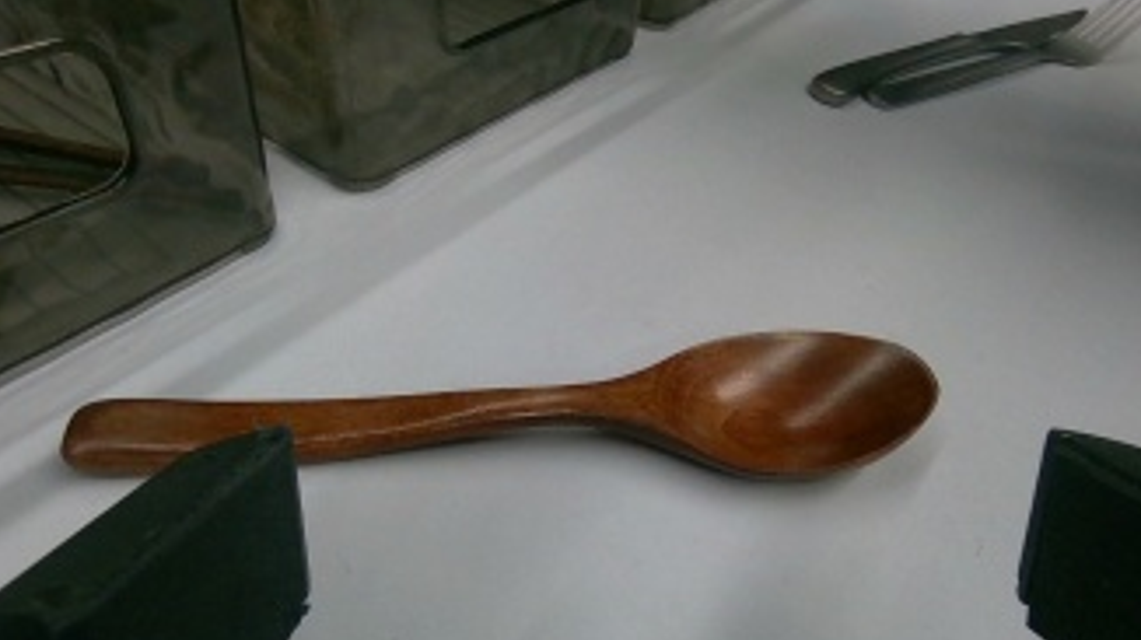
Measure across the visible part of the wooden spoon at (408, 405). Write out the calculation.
Real size: about 18.1 cm
Endpoints: (82, 405), (932, 405)
Size in pixels = 932 - 82 = 850 px
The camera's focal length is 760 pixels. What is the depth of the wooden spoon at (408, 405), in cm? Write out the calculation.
Distance from the camera = focal length * real size / size in pixels = 760 * 18.1 / 850 = 16.2 cm
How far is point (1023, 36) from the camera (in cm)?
35.7
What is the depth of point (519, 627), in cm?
14.3
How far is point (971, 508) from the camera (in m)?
0.177
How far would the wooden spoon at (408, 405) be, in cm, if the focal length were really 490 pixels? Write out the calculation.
Distance from the camera = focal length * real size / size in pixels = 490 * 18.1 / 850 = 10.4 cm
